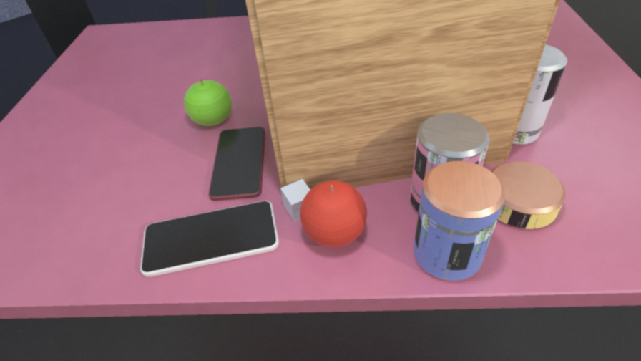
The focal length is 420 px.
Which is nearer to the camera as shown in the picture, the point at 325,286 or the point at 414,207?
the point at 325,286

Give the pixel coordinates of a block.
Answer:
[294, 198]

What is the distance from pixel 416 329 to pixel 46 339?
109.0 centimetres

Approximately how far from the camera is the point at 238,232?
0.500 m

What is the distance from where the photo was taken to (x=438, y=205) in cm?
37.9

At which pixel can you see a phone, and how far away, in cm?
[238,164], 58.6 cm

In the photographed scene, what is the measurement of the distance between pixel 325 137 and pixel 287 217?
0.112m

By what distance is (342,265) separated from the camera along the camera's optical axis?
1.534ft

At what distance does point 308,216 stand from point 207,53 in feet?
1.747

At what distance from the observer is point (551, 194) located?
474 millimetres

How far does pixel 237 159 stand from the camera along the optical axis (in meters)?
0.594

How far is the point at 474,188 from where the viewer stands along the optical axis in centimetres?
38.7

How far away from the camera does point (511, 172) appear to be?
502 mm

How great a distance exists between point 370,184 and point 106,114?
472 mm

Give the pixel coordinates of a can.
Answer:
(529, 195)

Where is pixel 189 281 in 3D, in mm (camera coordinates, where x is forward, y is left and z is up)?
(466, 145, -112)

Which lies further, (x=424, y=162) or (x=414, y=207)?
(x=414, y=207)

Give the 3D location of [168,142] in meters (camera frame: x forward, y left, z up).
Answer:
(0.646, 0.233, 0.059)

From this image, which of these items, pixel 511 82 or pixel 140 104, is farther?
pixel 140 104

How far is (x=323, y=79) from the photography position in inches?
17.00
